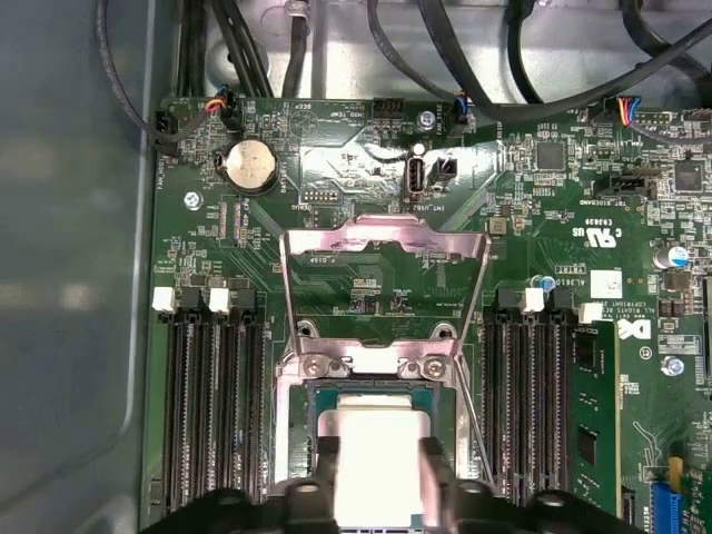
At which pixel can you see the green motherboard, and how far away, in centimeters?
(556, 199), 18.1 centimeters

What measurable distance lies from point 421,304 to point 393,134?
0.071m

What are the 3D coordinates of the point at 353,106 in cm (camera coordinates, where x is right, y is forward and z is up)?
(0.0, 18.3, 6.9)

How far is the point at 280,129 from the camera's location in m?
0.182

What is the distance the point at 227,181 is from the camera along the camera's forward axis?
0.585ft

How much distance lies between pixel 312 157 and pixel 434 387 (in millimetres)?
104

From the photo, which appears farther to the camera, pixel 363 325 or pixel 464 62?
pixel 363 325

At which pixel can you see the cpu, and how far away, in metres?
(379,445), 0.162 metres

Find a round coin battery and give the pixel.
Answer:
(248, 168)

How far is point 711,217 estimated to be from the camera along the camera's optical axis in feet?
0.594

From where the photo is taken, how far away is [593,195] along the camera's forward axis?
18.1 cm

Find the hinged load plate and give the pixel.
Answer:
(384, 239)

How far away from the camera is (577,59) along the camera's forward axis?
0.199m

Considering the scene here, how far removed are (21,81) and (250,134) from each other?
82 mm

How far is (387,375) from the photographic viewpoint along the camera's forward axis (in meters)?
0.170

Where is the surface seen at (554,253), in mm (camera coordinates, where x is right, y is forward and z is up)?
(82, 179, 8)

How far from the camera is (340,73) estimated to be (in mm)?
197

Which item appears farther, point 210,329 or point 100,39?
point 210,329

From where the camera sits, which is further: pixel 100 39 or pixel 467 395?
pixel 467 395

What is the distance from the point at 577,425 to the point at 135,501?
6.74 inches

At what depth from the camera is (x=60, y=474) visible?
12.8 centimetres
